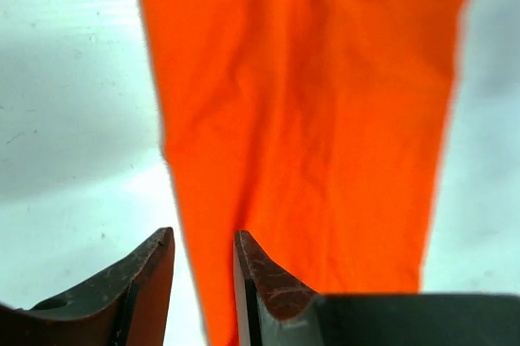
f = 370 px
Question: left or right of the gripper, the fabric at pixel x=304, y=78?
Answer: The fabric at pixel x=304, y=78? right.

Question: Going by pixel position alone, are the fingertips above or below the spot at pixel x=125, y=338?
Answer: The fingertips appear above the spot at pixel x=125, y=338 in the photo.

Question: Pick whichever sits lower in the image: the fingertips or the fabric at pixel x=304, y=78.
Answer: In the image, the fingertips appear lower than the fabric at pixel x=304, y=78.

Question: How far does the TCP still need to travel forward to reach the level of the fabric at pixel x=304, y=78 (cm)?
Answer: Approximately 11 centimetres.

